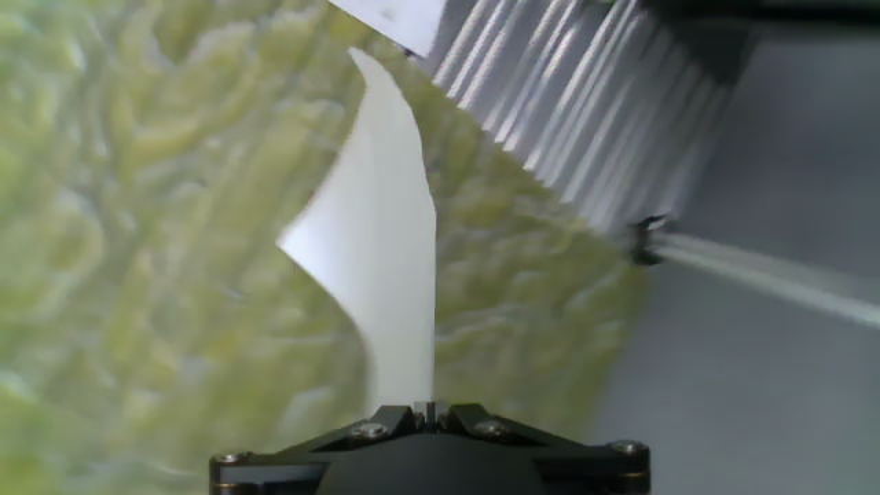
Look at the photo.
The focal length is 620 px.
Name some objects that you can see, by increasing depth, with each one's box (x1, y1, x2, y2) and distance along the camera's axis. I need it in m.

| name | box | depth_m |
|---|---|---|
| yellow-green textured mat | [0, 0, 644, 495] | 0.451 |
| ribbed silver metal part | [419, 0, 729, 236] | 0.736 |

